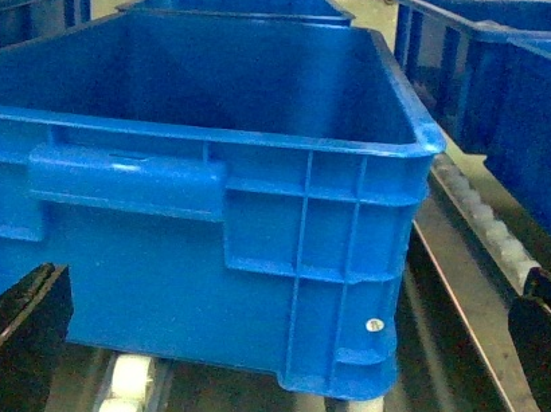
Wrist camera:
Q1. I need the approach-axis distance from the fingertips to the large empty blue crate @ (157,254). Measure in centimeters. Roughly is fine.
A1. about 16 cm

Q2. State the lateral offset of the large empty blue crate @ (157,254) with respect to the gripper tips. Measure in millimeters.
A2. 61 mm left

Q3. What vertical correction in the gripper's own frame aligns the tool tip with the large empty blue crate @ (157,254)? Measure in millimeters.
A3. 146 mm down

